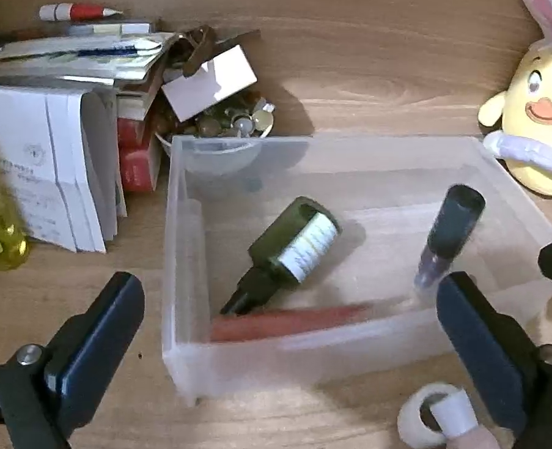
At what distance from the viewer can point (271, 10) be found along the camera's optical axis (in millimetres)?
310

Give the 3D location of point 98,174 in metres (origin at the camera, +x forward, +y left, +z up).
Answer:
(0.242, 0.125, 0.032)

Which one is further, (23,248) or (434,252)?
(23,248)

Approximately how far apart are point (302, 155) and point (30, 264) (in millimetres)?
235

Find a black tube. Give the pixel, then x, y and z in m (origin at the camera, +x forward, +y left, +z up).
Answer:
(450, 232), at (0.216, -0.108, -0.008)

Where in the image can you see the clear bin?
(194, 266)

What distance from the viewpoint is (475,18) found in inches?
13.00

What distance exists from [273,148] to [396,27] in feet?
0.671

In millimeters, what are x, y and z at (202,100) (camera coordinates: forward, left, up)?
(286, 60, 99)

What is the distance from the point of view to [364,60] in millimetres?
359

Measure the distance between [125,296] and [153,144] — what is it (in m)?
0.224

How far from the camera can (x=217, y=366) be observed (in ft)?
0.523

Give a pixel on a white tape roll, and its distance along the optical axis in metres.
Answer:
(415, 408), 0.183 metres

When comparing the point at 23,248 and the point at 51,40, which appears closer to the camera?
the point at 51,40

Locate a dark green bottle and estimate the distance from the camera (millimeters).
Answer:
(288, 251), 229 millimeters

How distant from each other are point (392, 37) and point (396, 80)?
0.052 metres

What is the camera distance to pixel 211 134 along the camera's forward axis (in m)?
0.289

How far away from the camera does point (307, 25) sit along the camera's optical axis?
0.325 metres

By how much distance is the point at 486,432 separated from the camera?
154mm

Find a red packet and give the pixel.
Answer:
(291, 321)

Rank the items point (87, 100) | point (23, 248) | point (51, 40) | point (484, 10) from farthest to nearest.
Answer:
point (484, 10) → point (23, 248) → point (51, 40) → point (87, 100)

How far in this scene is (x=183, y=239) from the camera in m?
0.205
